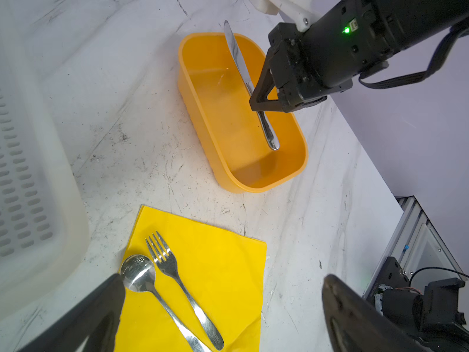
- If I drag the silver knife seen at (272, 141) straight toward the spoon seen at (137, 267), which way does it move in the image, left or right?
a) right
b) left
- b
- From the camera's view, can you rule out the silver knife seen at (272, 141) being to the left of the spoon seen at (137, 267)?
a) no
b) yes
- b
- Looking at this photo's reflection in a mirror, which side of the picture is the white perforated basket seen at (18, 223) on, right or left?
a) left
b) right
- b
